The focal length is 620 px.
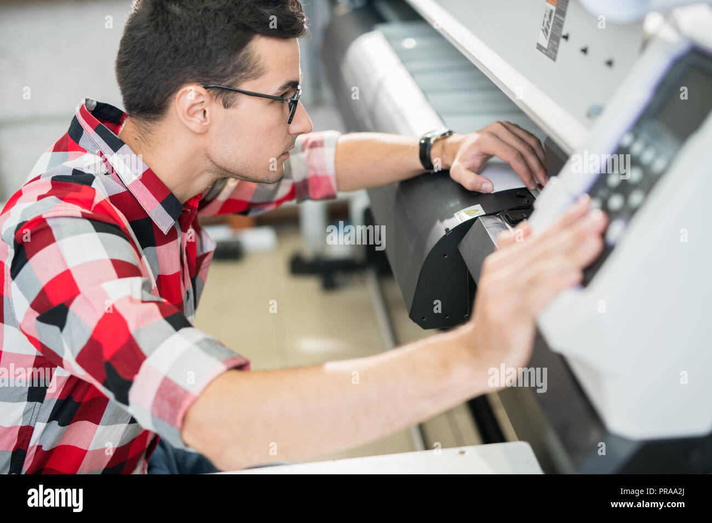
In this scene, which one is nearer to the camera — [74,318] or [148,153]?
[74,318]

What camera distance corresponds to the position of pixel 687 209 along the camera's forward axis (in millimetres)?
484

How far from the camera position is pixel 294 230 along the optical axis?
3.05 metres

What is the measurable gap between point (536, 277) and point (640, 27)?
10.8 inches

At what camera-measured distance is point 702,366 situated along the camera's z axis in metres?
0.56

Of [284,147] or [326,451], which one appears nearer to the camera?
[326,451]

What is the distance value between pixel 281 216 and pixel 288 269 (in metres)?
0.45

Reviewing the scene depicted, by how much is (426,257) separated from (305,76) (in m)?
1.94

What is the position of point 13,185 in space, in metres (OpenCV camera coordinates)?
(-1.51, -0.33, 2.73)

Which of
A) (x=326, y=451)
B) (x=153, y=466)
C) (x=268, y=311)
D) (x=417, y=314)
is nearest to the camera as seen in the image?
(x=326, y=451)

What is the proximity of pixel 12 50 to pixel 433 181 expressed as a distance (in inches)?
86.7

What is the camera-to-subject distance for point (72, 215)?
0.73 metres

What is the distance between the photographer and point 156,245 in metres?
0.98

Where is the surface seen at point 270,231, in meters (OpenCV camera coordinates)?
(-0.40, -0.14, 2.92)

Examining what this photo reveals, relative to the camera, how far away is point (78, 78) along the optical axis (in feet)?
8.46

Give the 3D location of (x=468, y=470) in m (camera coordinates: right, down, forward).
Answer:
(0.13, 0.25, 0.73)

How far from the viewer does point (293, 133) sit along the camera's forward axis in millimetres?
1012

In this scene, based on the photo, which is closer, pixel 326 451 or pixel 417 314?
pixel 326 451

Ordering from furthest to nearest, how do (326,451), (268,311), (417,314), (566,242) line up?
(268,311) > (417,314) > (326,451) > (566,242)

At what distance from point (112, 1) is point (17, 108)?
60 cm

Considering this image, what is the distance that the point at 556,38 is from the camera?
75 cm

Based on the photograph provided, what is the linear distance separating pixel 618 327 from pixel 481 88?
922 millimetres

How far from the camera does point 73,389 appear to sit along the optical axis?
88 cm
